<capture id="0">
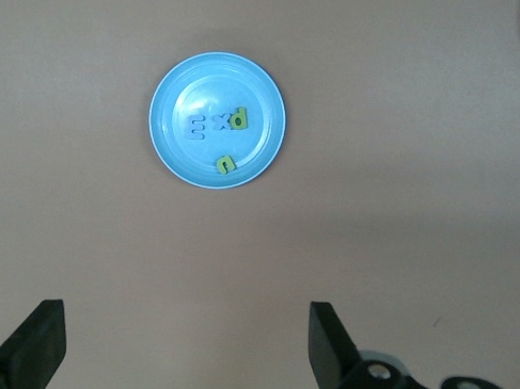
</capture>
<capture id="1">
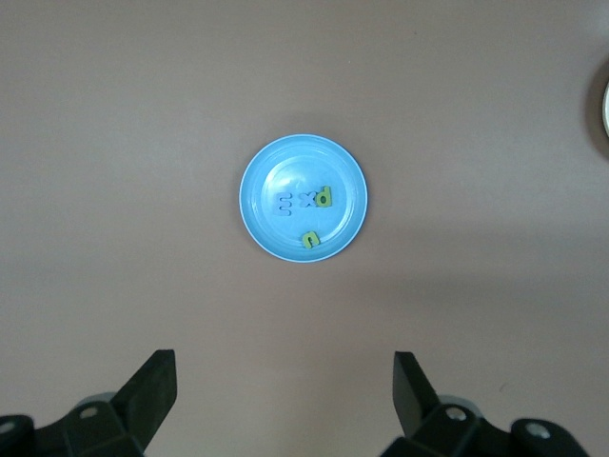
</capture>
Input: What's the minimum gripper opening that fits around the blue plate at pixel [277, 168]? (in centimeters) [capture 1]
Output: I'd say 20.1 cm.
